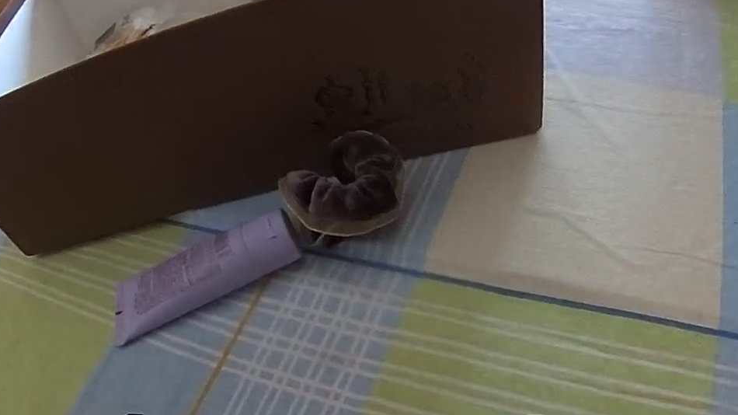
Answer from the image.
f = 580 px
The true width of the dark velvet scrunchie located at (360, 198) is 2in.
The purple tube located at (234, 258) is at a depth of 11in.
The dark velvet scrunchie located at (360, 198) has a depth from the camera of 11in.
